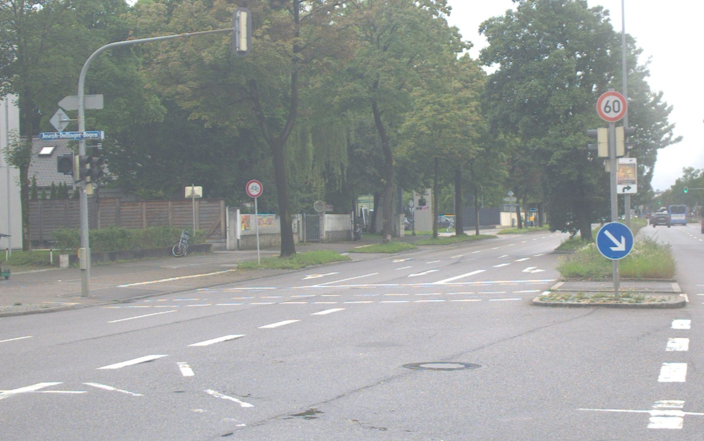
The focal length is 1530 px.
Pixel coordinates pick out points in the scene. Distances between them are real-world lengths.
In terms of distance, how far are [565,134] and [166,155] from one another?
19.4m

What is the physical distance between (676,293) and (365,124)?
50957 millimetres

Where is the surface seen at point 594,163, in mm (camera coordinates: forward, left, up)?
(58977, -9304, 2191)

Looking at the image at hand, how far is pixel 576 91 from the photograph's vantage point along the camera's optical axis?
59.9 metres

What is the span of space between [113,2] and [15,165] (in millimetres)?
7169

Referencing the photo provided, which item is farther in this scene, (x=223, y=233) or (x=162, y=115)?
(x=223, y=233)

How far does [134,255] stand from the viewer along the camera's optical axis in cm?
5427

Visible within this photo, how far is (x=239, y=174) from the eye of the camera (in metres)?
71.0

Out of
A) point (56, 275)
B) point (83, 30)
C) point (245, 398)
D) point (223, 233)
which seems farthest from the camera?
point (223, 233)

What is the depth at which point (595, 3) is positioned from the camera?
61.5 m

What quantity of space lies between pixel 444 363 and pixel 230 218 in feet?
179

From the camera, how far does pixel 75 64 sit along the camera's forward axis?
175ft

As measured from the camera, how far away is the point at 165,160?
2756 inches

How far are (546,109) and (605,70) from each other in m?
2.85

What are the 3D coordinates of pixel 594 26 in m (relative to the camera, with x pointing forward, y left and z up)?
(61.02, -9.65, 7.63)

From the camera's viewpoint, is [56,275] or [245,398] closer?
[245,398]

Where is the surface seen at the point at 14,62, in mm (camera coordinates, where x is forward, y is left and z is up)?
(51545, 11380, 5288)

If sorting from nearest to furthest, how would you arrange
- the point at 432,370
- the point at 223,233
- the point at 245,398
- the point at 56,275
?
the point at 245,398
the point at 432,370
the point at 56,275
the point at 223,233

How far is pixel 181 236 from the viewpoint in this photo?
199 feet

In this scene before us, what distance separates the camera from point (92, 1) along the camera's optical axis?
171 ft

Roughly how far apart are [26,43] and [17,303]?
2058cm

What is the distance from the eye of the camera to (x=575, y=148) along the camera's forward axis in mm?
58997

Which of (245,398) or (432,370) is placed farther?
(432,370)
